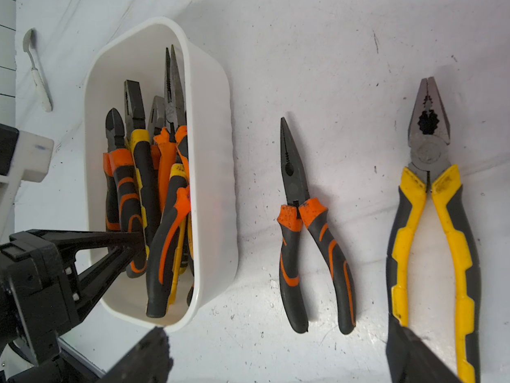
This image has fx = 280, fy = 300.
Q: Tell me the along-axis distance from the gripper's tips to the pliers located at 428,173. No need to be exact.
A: 10 cm
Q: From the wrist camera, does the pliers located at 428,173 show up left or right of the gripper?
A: Right
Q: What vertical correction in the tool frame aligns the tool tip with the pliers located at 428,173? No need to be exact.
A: Up by 2 cm
